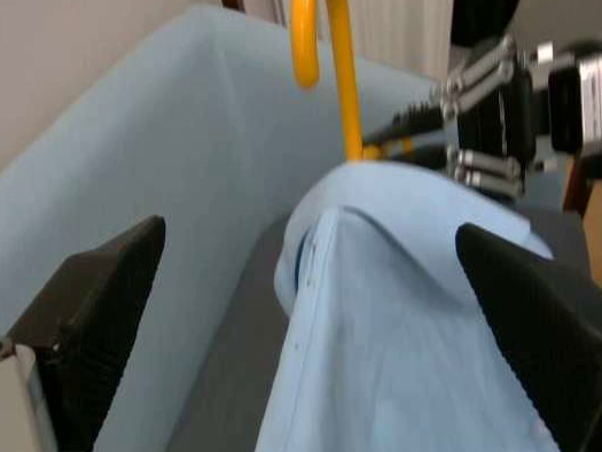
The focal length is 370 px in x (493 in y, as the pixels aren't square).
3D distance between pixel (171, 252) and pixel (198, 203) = 92 mm
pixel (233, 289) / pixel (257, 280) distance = 54 mm
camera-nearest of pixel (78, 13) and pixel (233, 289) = pixel (78, 13)
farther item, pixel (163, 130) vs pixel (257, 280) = pixel (257, 280)
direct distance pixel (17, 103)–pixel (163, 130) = 197 mm
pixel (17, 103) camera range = 493 mm
